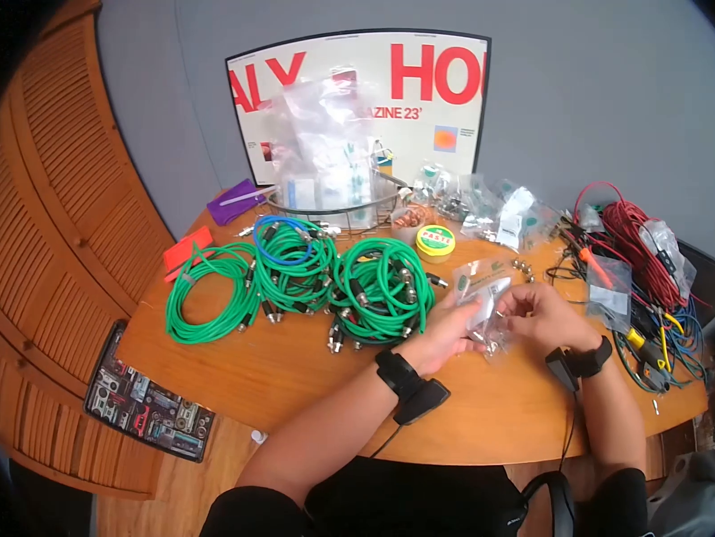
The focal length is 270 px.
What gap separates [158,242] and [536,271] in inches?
52.27

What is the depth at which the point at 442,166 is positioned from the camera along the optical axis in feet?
1.977

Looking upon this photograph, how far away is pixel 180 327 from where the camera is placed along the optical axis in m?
0.428

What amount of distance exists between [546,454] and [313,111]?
695mm

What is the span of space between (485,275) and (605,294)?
31.0cm

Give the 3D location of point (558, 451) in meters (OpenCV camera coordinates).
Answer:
(0.280, 0.259, 0.243)

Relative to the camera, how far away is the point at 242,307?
0.450 meters

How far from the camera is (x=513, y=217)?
1.738 ft

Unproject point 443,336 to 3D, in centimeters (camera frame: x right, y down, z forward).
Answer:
(10.2, 8.0, 30.8)

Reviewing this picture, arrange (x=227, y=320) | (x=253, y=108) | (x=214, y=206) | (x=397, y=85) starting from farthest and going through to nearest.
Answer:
(x=214, y=206), (x=253, y=108), (x=397, y=85), (x=227, y=320)

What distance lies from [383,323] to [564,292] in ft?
1.214

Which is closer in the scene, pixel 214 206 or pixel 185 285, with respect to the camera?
pixel 185 285

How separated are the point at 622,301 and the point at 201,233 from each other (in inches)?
38.74

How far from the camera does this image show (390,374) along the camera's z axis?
11.69 inches

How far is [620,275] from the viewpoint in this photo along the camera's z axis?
0.380m

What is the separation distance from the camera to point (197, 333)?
0.425 meters

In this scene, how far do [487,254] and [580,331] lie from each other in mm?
291

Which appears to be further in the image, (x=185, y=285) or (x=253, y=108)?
(x=253, y=108)

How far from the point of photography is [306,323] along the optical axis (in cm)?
43.7

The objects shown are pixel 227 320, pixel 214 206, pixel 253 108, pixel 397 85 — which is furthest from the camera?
pixel 214 206

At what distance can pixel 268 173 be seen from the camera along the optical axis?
2.307ft

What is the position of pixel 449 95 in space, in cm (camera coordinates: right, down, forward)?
(18.4, -36.7, 46.8)
